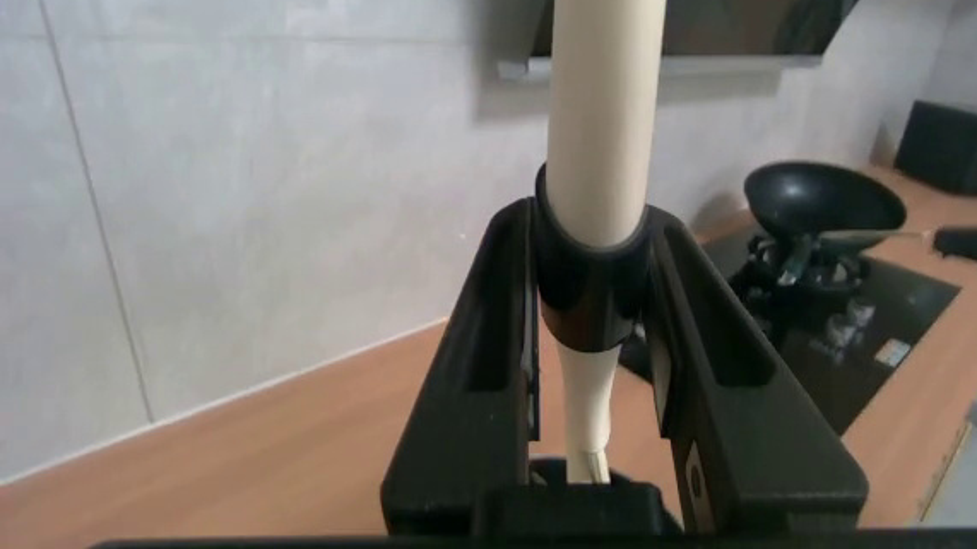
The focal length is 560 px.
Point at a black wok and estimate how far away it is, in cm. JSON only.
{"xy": [811, 197], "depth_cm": 101.6}
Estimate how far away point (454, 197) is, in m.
0.729
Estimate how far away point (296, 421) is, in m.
0.583
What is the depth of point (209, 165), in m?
0.515
